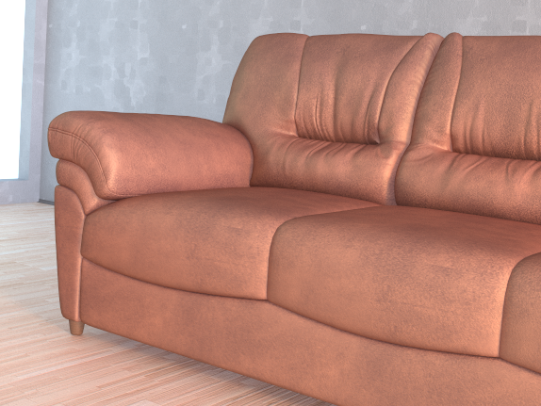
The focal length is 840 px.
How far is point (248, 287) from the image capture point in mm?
2009

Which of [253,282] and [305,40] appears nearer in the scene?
[253,282]

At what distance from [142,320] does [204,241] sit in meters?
0.32

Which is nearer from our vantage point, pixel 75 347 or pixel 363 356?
pixel 363 356

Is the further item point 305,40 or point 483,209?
point 305,40

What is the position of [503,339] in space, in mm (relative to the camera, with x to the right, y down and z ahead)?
(456, 268, 1672)

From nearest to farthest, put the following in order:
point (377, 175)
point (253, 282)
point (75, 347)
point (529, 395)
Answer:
1. point (529, 395)
2. point (253, 282)
3. point (75, 347)
4. point (377, 175)

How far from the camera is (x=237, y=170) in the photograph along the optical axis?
2711mm

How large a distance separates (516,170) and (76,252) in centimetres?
123

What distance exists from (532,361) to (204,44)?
2.97m

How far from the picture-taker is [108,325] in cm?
230

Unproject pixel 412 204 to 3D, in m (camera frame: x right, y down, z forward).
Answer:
(0.40, 0.01, 2.42)

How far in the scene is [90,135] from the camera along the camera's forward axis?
229 cm

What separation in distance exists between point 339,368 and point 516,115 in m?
0.92

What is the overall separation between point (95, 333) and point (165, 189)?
476mm

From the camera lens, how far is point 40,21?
489 centimetres

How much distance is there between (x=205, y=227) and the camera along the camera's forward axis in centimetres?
207

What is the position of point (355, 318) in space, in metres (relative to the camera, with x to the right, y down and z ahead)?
(0.18, 0.25, 1.83)

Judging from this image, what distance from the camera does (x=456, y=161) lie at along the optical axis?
7.78 feet

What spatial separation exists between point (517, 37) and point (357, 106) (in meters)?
0.50

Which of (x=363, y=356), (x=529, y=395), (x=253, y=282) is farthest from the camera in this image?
(x=253, y=282)

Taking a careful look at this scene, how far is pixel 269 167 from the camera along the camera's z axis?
2.68 m

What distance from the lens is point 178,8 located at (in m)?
4.34
